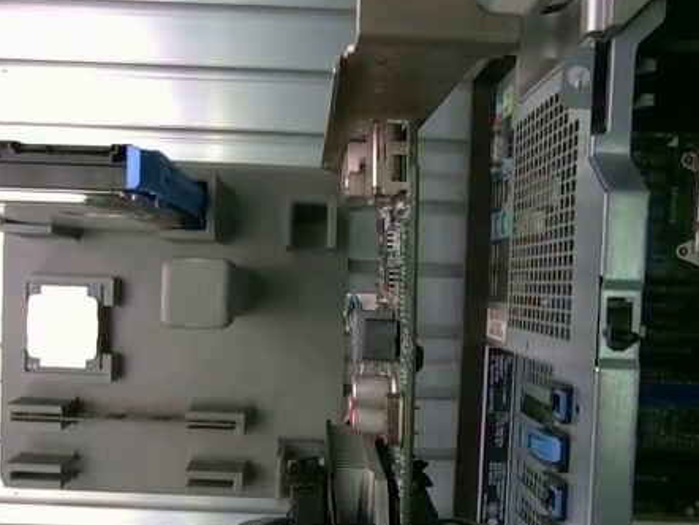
* **camera range gap the surface at <245, 410> over the surface at <147, 215>:** 97 millimeters.
* **closer to camera (the surface at <196, 187> vs the surface at <630, 434>):** The surface at <630, 434>.
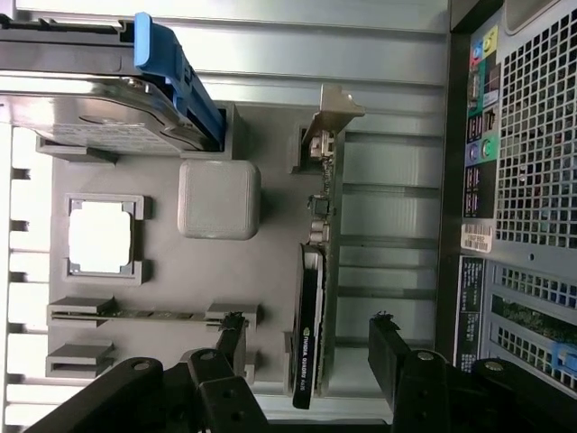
* **camera range gap the square processor chip at <100, 236> over the blue clip at <171, 72>:** 131 millimeters.
* **closer to camera (the hard drive at <91, 112> vs the slim memory stick at <152, 315>):** The hard drive.
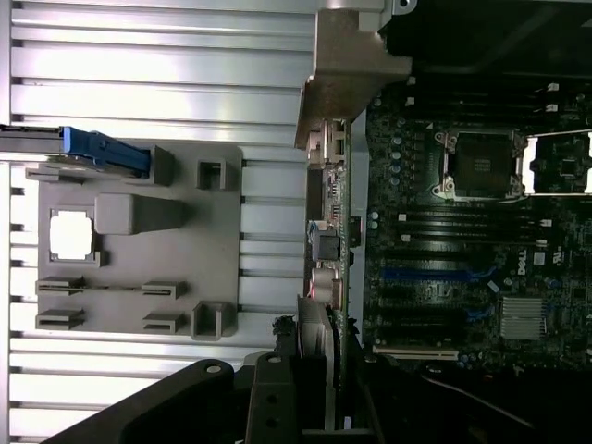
* **camera range gap the surface at <84, 372> over the gpu at <319, 338>:** 279 millimeters.
